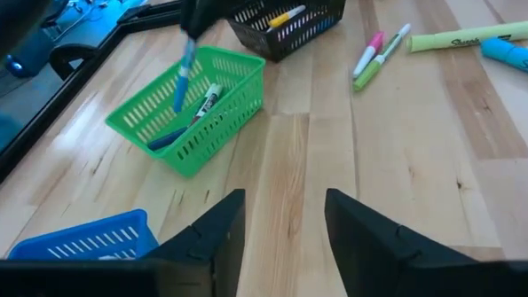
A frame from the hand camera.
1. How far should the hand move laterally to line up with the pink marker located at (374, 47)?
12.5 cm to the right
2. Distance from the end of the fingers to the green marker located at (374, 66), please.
26.9 cm
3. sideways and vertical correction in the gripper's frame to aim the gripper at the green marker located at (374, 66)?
11.7 cm to the right, 3.7 cm up
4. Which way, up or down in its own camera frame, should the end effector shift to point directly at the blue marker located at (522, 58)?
up
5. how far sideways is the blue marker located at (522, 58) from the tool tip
23.8 cm to the right
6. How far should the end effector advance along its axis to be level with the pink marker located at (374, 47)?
26.9 cm
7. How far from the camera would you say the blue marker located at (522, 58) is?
27.1 cm
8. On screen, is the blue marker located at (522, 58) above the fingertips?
yes
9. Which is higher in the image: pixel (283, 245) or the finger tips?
the finger tips
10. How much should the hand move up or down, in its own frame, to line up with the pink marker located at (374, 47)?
5.8 cm up
